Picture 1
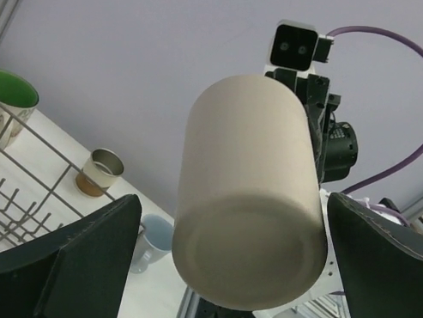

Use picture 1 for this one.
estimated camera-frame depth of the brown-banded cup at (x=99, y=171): 68.2 cm
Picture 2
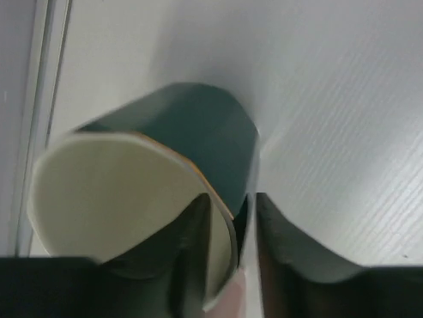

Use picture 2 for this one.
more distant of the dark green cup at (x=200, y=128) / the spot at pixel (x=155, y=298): the dark green cup at (x=200, y=128)
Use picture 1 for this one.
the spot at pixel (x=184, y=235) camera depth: 12.4 cm
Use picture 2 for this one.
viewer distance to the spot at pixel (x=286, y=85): 19.7 cm
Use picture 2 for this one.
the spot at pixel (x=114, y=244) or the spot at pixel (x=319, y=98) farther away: the spot at pixel (x=319, y=98)
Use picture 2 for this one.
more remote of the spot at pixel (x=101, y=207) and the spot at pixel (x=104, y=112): the spot at pixel (x=104, y=112)
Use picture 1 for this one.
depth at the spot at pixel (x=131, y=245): 14.1 cm
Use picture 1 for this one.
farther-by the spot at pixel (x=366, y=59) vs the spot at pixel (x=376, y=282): 60.1 cm
